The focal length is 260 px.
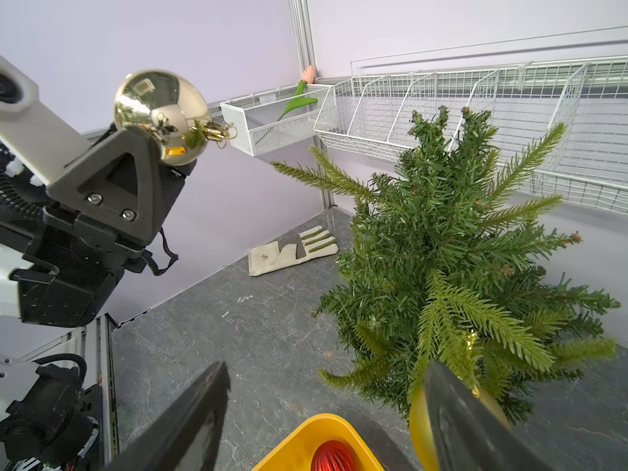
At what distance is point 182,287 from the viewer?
30.25 inches

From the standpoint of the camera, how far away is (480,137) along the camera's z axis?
0.196 metres

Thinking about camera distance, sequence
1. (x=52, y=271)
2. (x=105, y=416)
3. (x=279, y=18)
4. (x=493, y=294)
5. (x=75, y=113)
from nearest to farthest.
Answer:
(x=493, y=294)
(x=52, y=271)
(x=105, y=416)
(x=75, y=113)
(x=279, y=18)

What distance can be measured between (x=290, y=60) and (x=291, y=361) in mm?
736

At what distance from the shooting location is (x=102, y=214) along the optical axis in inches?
6.68

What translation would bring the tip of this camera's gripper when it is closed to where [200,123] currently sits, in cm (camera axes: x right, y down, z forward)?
(-7.6, -11.5, 7.2)

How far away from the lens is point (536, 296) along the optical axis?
8.89 inches

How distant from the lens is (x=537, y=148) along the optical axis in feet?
0.751

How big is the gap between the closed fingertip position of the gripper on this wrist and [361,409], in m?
0.392

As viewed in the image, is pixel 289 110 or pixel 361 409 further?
pixel 289 110

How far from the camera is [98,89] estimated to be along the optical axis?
1.789 feet

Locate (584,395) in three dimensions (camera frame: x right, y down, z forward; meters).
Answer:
(0.399, 0.221, 0.377)

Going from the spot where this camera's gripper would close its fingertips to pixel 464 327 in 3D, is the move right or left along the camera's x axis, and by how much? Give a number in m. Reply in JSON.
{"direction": "right", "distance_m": 0.100}

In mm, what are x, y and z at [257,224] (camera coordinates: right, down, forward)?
(-176, -33, 847)

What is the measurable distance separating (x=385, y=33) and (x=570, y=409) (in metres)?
0.692

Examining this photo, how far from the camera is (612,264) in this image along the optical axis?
403 mm

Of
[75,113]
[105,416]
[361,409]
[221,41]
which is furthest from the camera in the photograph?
[221,41]

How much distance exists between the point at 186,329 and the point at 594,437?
71.8 cm

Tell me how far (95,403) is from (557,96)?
904 mm

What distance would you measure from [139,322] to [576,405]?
855mm

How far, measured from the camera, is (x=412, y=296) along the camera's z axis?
245 millimetres

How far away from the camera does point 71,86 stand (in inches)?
20.58

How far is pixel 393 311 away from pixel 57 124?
0.958ft

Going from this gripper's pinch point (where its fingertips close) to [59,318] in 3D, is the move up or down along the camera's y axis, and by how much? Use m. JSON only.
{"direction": "down", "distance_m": 0.027}

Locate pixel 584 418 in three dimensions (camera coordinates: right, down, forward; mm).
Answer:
(377, 238, 357)

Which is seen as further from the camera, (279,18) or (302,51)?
(302,51)

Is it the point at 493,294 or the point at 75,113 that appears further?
the point at 75,113
